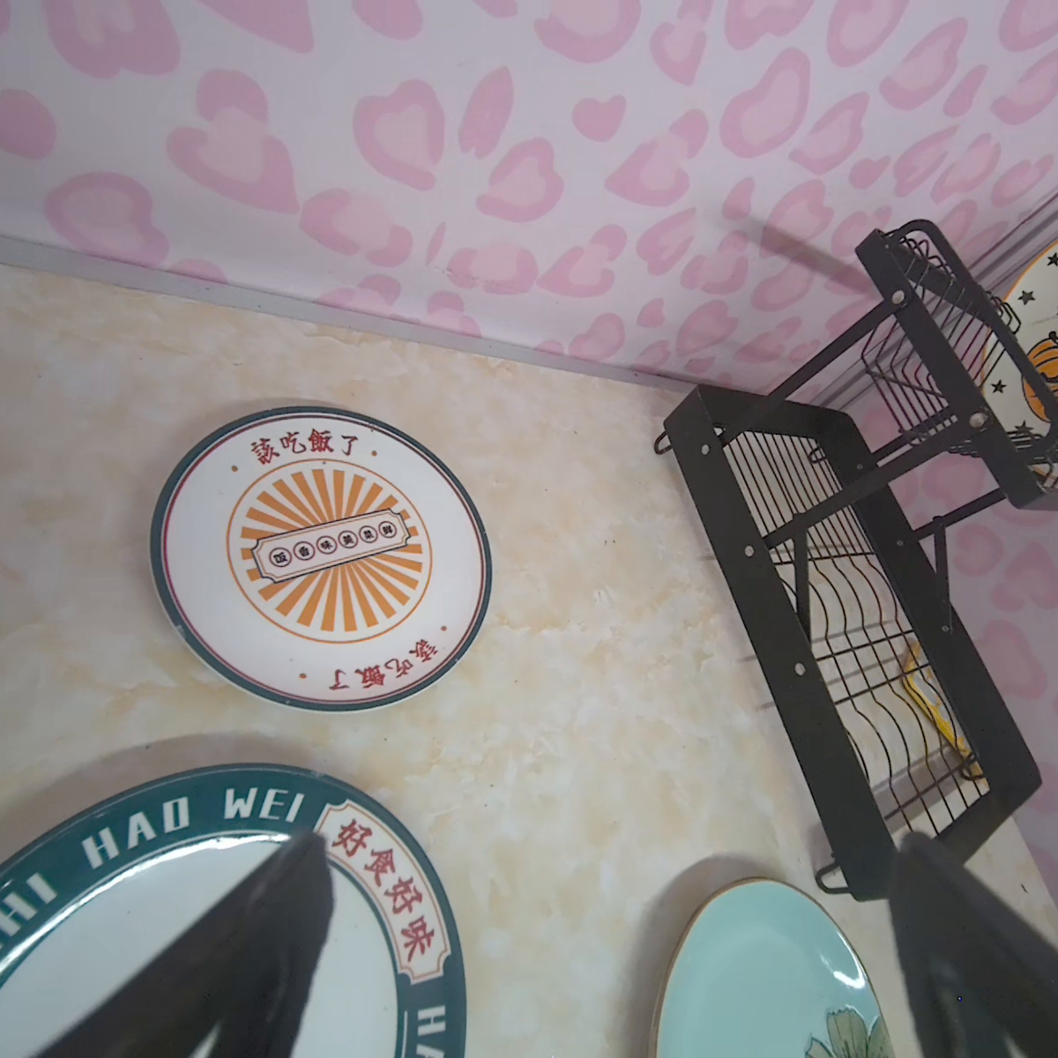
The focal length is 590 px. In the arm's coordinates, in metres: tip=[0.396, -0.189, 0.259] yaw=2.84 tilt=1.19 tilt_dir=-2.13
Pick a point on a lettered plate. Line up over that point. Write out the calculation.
Lettered plate: at (146, 915)
Going straight down, the gripper lands at: (288, 958)
Error right in the image ~ -0.057 m
Error up in the image ~ 0.012 m
Image right, in the arm's axes = (cos(yaw), sin(yaw)) = (cos(2.84), sin(2.84)) = (-0.955, 0.297)
Image up, in the arm's axes = (-sin(yaw), cos(yaw)) = (-0.297, -0.955)
Move = error right * image right + error up * image up = -0.057 * (-0.955, 0.297) + 0.012 * (-0.297, -0.955) = (0.051, -0.028) m
Target = tip + move = (0.396, -0.189) + (0.051, -0.028) = (0.447, -0.217) m
Length of the move = sqrt(0.051**2 + (-0.028)**2) = 0.058 m
Lined up before the move (within 0.02 m)? 0.058 >= 0.02, so no
